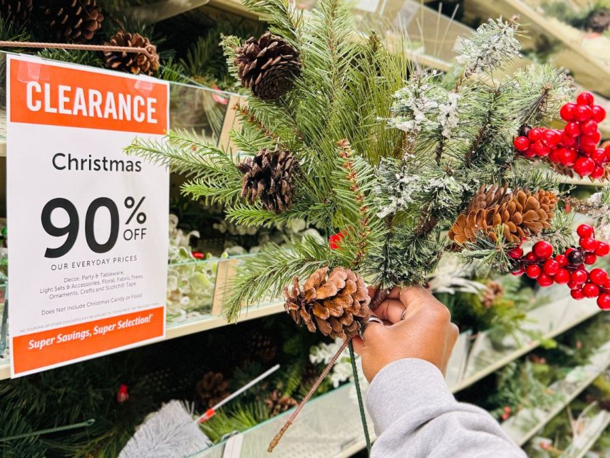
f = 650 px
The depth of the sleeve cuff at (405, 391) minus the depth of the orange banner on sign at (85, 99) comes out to -12.5 centimeters.
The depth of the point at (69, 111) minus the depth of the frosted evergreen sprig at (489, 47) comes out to 13.2 centimeters.
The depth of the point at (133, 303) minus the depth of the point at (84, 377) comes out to -18.9 centimeters.
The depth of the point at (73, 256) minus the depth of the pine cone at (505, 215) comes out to 16.0 centimeters.
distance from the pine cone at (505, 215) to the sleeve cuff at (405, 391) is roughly 17.4 centimeters
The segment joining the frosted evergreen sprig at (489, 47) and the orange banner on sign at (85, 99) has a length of 41.5 centimeters.
